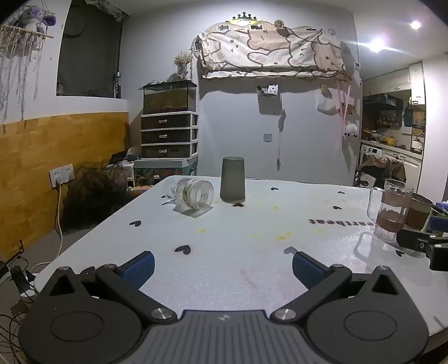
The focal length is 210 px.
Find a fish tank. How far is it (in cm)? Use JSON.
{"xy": [169, 99], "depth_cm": 113.0}
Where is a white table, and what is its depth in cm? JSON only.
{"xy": [224, 246], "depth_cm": 37.9}
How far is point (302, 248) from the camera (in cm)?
36.6
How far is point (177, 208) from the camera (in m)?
0.539
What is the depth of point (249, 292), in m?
0.270
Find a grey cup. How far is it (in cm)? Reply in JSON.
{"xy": [232, 180], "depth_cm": 58.8}
